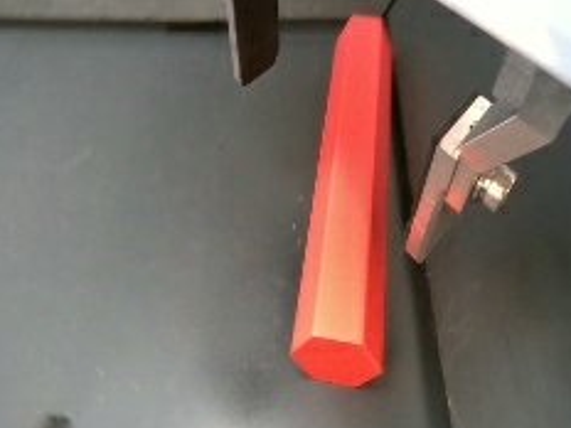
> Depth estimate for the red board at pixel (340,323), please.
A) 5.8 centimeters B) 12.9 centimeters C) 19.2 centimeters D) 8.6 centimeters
B
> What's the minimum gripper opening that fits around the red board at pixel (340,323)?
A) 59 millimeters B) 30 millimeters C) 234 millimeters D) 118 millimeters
B
